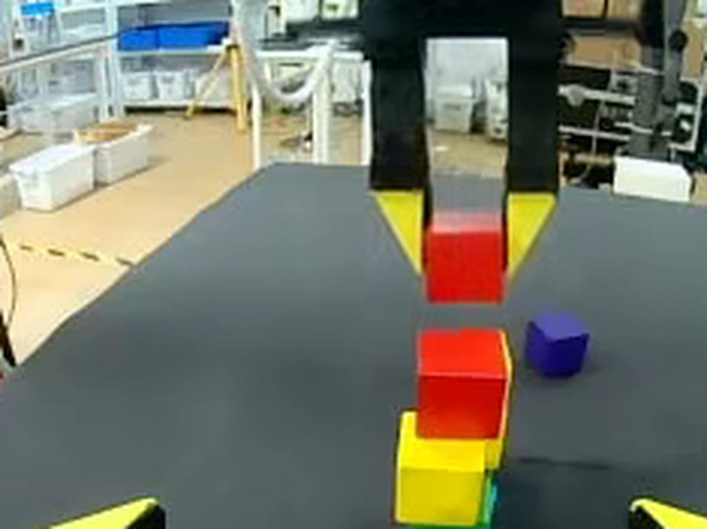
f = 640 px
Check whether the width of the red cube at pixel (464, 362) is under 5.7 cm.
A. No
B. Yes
B
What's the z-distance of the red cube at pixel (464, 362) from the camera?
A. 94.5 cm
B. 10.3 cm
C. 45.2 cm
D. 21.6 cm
D
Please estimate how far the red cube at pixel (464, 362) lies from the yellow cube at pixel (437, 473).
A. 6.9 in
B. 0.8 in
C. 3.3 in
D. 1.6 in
D
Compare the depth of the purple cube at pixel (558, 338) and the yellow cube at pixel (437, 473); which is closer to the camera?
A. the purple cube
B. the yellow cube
B
